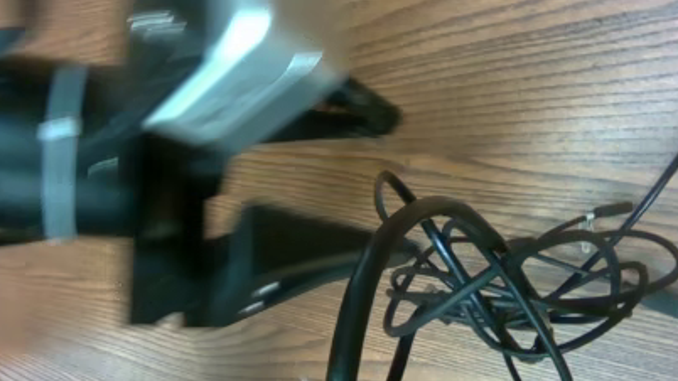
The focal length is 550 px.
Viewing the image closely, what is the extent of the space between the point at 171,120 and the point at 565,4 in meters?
0.312

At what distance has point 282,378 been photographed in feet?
1.631

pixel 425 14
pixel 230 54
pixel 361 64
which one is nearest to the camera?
pixel 230 54

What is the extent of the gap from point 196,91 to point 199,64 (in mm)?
10

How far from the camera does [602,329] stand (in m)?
0.345

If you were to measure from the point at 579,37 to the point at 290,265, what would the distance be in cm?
28.5

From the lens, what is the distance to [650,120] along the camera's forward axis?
343mm

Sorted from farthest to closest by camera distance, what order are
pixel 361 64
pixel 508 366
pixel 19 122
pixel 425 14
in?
pixel 361 64 > pixel 425 14 > pixel 508 366 > pixel 19 122

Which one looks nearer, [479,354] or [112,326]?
[479,354]

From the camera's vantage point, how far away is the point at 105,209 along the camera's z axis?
16.7cm

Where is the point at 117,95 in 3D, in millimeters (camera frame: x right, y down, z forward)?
(-65, -28, 163)

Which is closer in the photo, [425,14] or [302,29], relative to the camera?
[302,29]

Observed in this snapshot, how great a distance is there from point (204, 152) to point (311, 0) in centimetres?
6.4

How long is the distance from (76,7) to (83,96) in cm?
54.4

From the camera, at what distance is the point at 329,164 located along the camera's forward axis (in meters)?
0.464

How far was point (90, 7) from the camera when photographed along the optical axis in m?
0.617

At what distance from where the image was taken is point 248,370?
1.698 feet

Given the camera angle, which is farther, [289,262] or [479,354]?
[479,354]

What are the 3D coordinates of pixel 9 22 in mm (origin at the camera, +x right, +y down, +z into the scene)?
(-411, -209, 695)

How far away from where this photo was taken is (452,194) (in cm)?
41.0

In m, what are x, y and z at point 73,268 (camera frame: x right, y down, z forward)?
(-0.318, 0.094, 0.652)

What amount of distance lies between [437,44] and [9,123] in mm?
320

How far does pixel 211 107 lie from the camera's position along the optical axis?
0.460 ft
